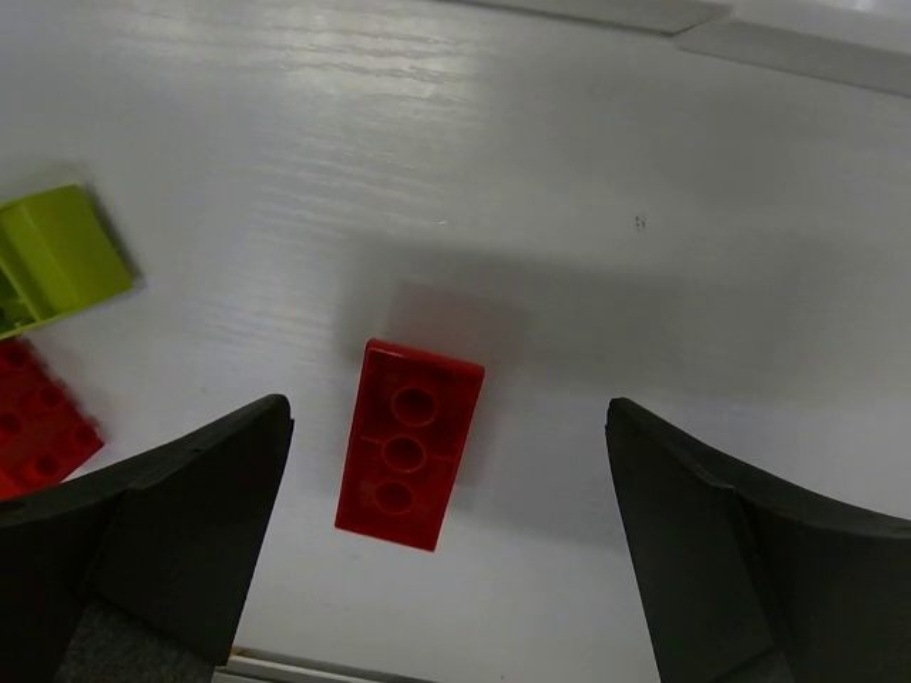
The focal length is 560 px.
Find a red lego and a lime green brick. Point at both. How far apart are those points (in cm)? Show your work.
Red lego: pixel (416, 394), depth ≈ 15.2 cm
Lime green brick: pixel (61, 266), depth ≈ 14.8 cm
Difference in the image plane ≈ 10.1 cm
Depth difference = 15.2 - 14.8 = 0.4 cm
Total distance = sqrt(difference in the image plane^2 + depth difference^2) = sqrt(10.1^2 + 0.4^2) = 10.1 cm
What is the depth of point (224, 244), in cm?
15.9
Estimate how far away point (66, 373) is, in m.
0.181
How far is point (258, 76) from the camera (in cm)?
14.0
